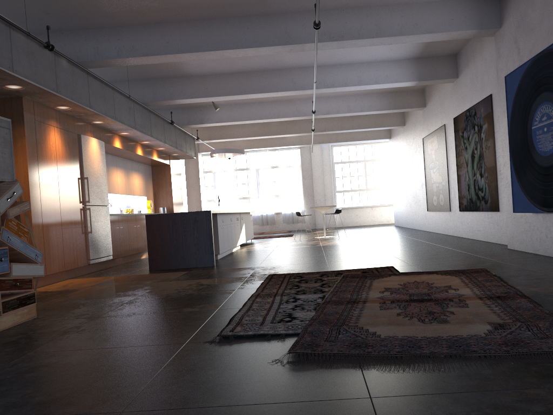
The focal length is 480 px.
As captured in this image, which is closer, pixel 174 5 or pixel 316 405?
pixel 316 405

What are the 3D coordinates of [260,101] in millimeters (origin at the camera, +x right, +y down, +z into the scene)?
(-1032, -3240, 13355)

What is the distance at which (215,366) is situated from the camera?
8.79ft

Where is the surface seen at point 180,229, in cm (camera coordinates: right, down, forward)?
(-200, 21, 822)

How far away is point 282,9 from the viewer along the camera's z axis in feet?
24.3

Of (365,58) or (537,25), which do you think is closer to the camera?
(537,25)

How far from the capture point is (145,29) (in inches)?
300

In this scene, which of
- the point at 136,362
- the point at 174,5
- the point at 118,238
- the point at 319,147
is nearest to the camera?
the point at 136,362

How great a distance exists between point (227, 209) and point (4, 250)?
17613mm

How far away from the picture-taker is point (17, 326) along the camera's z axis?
420cm

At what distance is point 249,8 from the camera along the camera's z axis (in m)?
7.29

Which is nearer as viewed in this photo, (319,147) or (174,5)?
(174,5)

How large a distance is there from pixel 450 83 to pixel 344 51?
291cm

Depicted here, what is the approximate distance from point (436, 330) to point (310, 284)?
239 centimetres

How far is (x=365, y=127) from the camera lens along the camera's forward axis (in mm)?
16176

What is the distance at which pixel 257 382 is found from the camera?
237cm

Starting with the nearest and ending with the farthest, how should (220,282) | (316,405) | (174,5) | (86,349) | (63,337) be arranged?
(316,405)
(86,349)
(63,337)
(220,282)
(174,5)

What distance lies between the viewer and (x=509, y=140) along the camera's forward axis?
7408 mm

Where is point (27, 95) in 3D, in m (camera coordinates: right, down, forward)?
(-3.77, -1.71, 6.70)

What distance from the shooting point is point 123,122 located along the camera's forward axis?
9.12 m

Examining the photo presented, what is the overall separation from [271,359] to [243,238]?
10.0 meters

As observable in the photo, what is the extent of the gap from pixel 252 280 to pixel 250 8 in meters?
4.16

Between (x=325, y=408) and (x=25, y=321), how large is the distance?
3.52m
